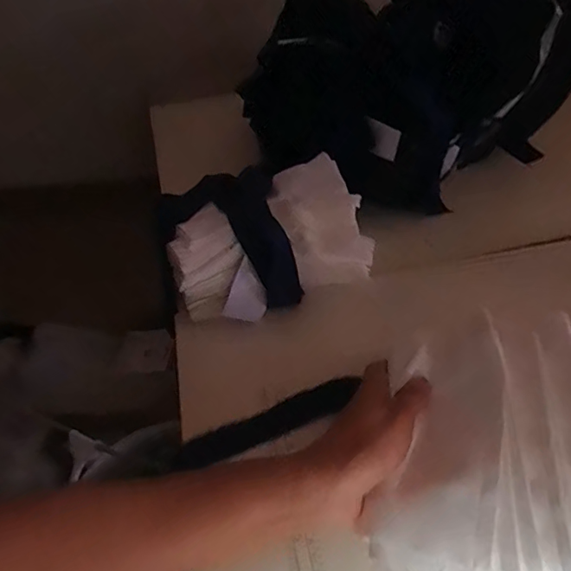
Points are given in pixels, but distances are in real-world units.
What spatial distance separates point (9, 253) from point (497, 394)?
102.2cm

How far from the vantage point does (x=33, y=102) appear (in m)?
0.737

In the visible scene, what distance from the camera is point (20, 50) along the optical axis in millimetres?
625

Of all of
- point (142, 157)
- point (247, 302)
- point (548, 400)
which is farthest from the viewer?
point (142, 157)

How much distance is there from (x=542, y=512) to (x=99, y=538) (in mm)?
237

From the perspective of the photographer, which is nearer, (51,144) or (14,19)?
(14,19)

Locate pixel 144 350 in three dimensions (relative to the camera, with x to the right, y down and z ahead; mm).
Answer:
(-319, 148, 1162)

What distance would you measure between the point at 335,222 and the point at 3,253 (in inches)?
33.40

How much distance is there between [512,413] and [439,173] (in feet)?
1.296

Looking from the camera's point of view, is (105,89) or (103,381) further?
(103,381)

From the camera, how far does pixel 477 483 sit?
0.294 meters

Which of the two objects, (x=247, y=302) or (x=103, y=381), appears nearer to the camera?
(x=247, y=302)

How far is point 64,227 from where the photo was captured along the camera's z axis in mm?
1047

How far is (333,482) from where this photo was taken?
0.970 ft

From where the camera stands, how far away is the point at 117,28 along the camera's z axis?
747mm

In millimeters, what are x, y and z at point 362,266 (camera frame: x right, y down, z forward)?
(73, -18, 488)

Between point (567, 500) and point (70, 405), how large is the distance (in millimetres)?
1059

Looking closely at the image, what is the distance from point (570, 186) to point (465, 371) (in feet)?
1.395

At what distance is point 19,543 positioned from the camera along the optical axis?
259 mm

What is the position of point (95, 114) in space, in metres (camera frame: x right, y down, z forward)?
(-0.316, -0.284, 0.850)

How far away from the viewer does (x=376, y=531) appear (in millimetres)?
306

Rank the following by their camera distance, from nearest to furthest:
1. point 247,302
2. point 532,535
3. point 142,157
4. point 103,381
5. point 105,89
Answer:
1. point 532,535
2. point 247,302
3. point 105,89
4. point 142,157
5. point 103,381

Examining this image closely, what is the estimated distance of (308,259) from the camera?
474mm
